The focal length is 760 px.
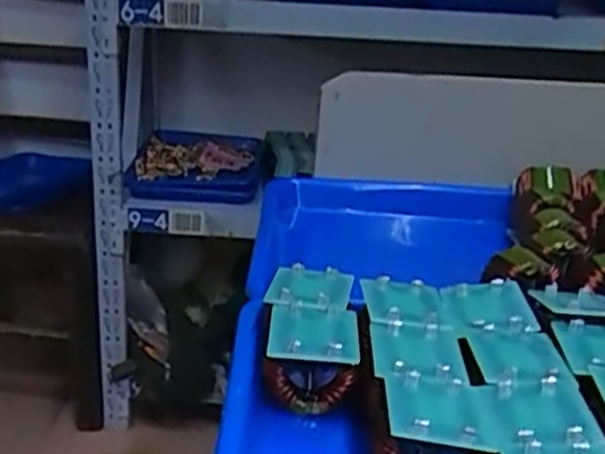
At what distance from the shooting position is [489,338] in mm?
405

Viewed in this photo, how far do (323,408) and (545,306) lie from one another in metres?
0.14

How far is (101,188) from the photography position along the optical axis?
1.41 m

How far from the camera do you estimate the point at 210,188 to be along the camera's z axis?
1.46 metres

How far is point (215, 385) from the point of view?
5.093 feet

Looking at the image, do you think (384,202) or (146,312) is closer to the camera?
(384,202)

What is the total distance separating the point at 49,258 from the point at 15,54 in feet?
2.03

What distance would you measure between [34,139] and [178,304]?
0.54m

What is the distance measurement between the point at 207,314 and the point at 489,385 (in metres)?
1.27

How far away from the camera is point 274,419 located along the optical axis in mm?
393

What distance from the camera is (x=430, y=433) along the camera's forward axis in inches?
12.69

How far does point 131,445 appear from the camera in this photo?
1554mm

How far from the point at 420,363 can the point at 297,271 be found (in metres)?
0.10

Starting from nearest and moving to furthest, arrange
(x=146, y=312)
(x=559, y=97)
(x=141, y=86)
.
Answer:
(x=559, y=97), (x=146, y=312), (x=141, y=86)

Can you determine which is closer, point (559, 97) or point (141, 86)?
point (559, 97)

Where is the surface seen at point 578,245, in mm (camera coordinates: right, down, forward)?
(189, 13, 526)

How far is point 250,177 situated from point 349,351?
1.10 metres

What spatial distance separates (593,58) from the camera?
4.401 ft

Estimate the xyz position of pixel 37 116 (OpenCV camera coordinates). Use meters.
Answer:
(-0.625, -0.260, 1.781)

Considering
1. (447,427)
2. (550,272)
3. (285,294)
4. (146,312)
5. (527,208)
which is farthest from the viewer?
(146,312)

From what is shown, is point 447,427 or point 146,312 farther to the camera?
point 146,312

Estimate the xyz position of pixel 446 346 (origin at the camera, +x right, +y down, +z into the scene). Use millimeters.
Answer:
(76, 63, 404)

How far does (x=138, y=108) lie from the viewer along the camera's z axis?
1645mm
